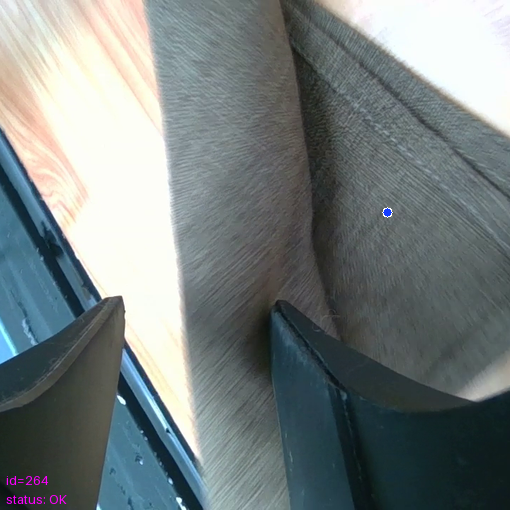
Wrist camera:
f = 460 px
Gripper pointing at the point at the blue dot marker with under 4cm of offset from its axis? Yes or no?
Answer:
no
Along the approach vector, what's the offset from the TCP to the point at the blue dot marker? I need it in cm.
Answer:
2.1cm
